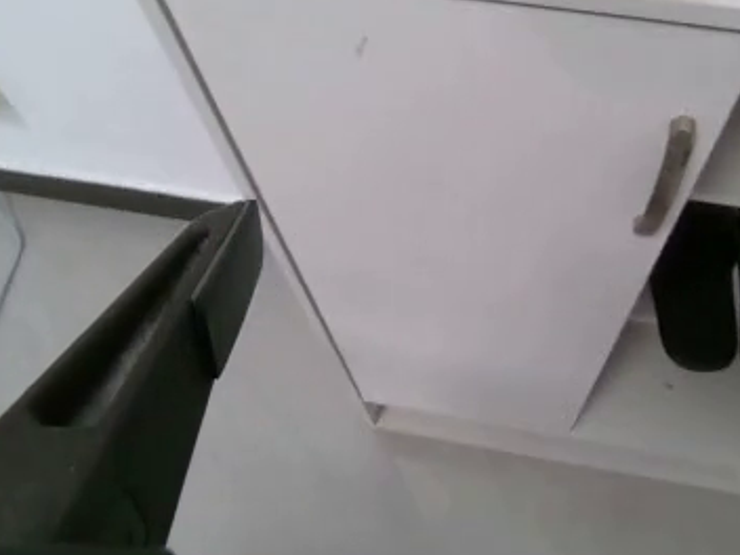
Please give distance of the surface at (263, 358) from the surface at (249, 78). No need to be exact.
29 in.
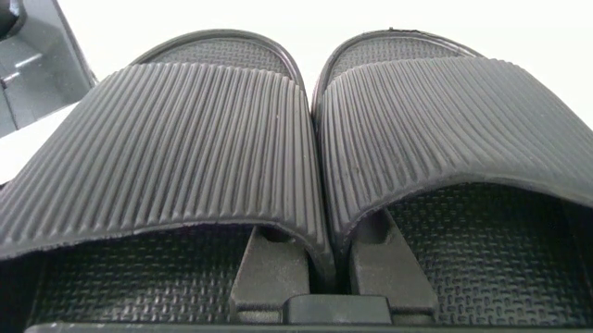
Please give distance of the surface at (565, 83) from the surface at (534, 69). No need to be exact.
2 in.
